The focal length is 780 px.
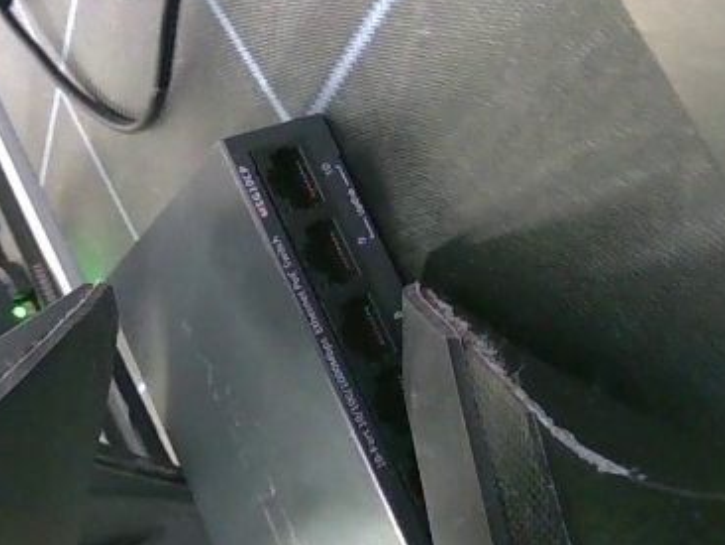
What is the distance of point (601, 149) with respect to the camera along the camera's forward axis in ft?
0.378

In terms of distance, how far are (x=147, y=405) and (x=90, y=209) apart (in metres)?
0.084

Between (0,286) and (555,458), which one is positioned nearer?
(555,458)

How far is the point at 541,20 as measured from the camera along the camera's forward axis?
11.5cm

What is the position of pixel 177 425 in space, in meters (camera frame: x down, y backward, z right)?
(0.042, -0.212, -0.051)

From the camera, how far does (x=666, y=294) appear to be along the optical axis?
116 millimetres

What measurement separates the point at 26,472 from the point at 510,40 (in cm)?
9.2

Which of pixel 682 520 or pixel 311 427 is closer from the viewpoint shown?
pixel 682 520

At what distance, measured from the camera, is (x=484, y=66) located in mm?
125

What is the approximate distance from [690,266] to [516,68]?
0.125 feet

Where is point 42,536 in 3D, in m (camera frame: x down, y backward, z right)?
(0.035, -0.101, -0.042)

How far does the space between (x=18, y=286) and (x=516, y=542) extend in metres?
0.323

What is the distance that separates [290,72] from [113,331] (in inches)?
2.65

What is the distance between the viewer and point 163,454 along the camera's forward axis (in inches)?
12.69

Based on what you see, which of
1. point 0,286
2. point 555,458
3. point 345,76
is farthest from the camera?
point 0,286

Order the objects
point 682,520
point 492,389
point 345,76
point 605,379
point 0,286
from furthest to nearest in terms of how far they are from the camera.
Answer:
point 0,286 > point 345,76 > point 605,379 > point 492,389 > point 682,520

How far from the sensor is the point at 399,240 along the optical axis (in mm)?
157

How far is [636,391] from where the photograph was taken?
0.126 m

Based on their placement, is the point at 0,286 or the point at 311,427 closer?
the point at 311,427

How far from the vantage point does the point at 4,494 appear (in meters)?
0.085

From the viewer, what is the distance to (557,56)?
0.115 meters

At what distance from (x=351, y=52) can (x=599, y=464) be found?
10.2 centimetres

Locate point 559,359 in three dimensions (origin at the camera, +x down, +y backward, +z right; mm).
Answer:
(14, -136, 32)
